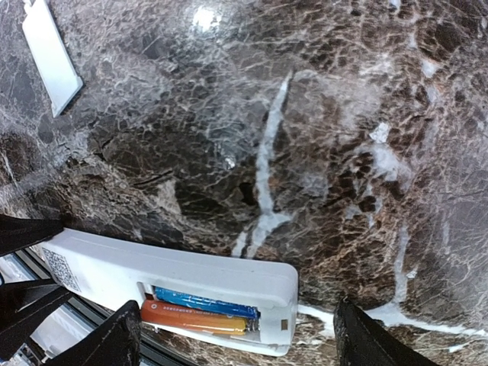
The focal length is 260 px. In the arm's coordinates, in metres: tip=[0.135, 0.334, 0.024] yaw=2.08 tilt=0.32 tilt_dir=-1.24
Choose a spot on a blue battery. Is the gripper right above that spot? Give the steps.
Blue battery: pixel (180, 299)
Where the gripper would land: (237, 316)
Offset right in the picture ≈ -0.021 m
Offset up in the picture ≈ 0.008 m
Picture right, in the arm's axes = (cos(yaw), sin(yaw)) = (cos(2.08), sin(2.08)) = (-0.487, 0.873)
Picture up, in the arm's axes = (-sin(yaw), cos(yaw)) = (-0.873, -0.487)
Move = offset right × picture right + offset up × picture up = -0.021 × (-0.487, 0.873) + 0.008 × (-0.873, -0.487) = (0.003, -0.022) m
New position = tip + move = (0.135, 0.334) + (0.003, -0.022) = (0.138, 0.312) m
Distance to move = √(0.003² + (-0.022)²) = 0.022 m
Lined up (within 0.02 m)? 0.022 ≥ 0.02, so no
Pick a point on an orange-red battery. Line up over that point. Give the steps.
Orange-red battery: pixel (162, 313)
Where the gripper would land: (237, 316)
Offset right in the picture ≈ -0.029 m
Offset up in the picture ≈ 0.000 m
Picture right, in the arm's axes = (cos(yaw), sin(yaw)) = (cos(2.08), sin(2.08)) = (-0.487, 0.873)
Picture up, in the arm's axes = (-sin(yaw), cos(yaw)) = (-0.873, -0.487)
Move = offset right × picture right + offset up × picture up = -0.029 × (-0.487, 0.873) + 0.000 × (-0.873, -0.487) = (0.014, -0.025) m
New position = tip + move = (0.135, 0.334) + (0.014, -0.025) = (0.149, 0.309) m
Distance to move = √(0.014² + (-0.025)²) = 0.029 m
Lined up to begin with (within 0.02 m)? 0.029 ≥ 0.02, so no
